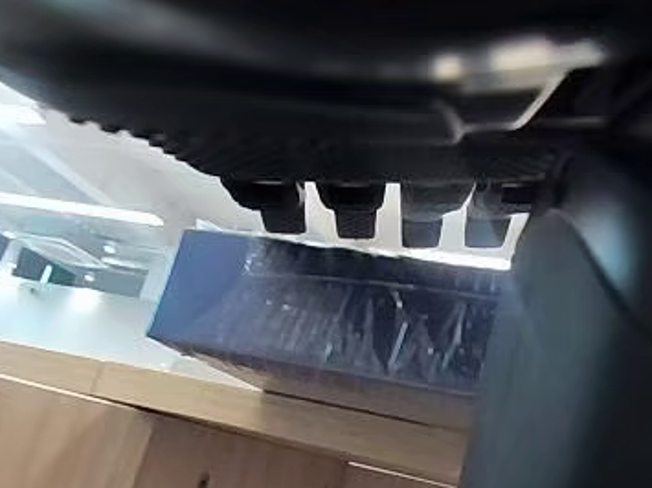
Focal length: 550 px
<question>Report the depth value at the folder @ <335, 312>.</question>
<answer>16.6 cm</answer>
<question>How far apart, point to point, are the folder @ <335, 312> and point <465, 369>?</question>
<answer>4.4 cm</answer>
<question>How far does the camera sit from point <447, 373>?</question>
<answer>14.3 cm</answer>
